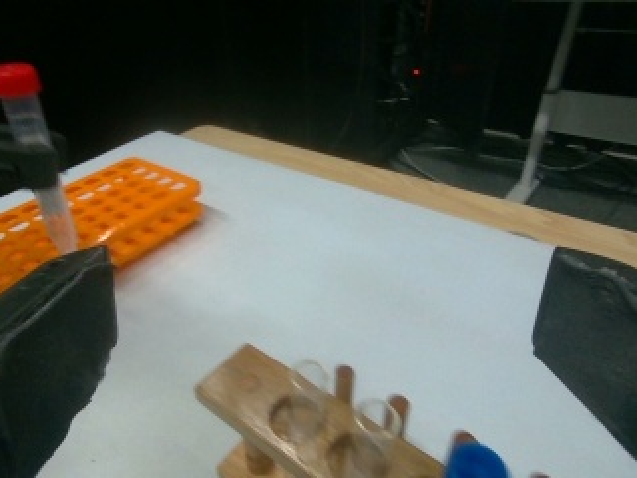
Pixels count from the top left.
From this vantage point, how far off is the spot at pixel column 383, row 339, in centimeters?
It's about 33 centimeters away.

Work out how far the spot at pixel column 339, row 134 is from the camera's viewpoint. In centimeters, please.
I'd say 170 centimeters.

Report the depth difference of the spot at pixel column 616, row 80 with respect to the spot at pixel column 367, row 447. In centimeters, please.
151 centimeters behind.

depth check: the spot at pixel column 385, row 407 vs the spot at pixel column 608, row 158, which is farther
Farther: the spot at pixel column 608, row 158

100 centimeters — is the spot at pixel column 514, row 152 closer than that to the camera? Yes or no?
No

